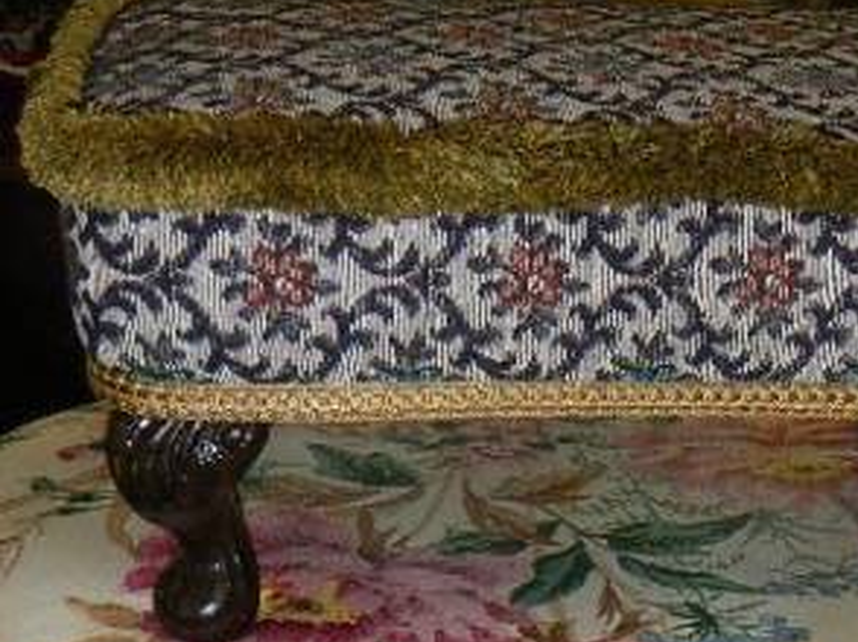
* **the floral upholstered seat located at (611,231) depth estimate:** 81.5 cm.
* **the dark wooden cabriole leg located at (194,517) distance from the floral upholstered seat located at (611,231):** 15.9 cm.
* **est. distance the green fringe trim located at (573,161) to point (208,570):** 17.8 cm.
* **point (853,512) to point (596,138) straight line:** 21.7 cm.
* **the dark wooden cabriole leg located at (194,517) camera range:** 84.7 cm.
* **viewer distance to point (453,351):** 82.4 cm.
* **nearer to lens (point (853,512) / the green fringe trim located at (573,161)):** The green fringe trim located at (573,161).
